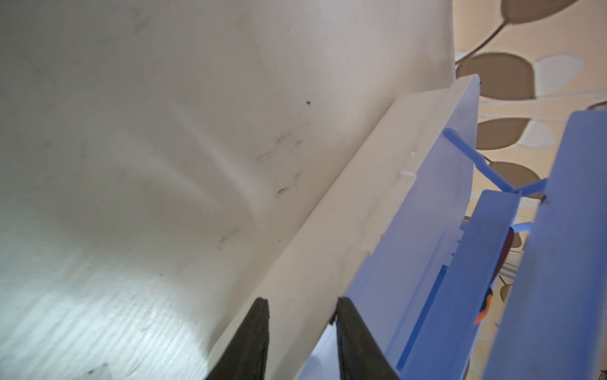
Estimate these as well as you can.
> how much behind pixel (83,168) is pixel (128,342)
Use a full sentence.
The difference in camera distance, pixel (128,342) minus pixel (83,168), is 22 mm.
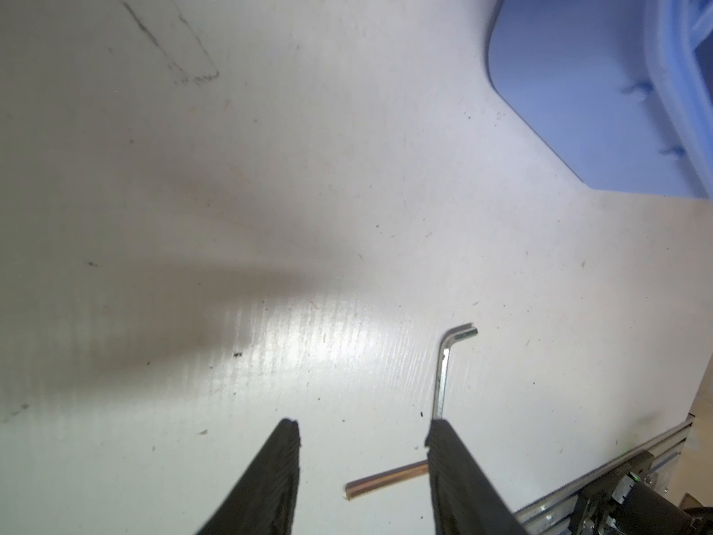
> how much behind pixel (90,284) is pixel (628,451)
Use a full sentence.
The difference in camera distance, pixel (628,451) minus pixel (90,284), is 291 mm.
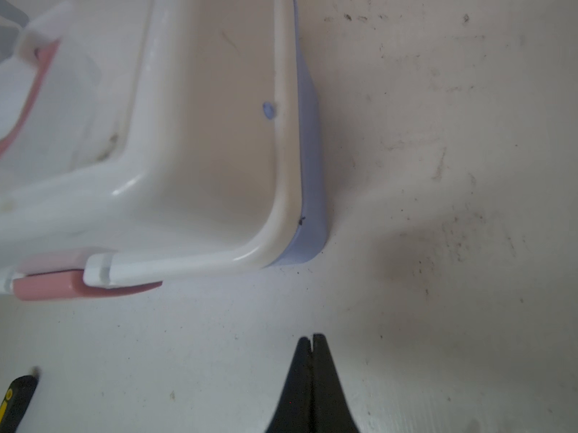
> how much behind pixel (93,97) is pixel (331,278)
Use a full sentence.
The difference in camera distance, pixel (331,278) minus pixel (93,97), is 81 mm.
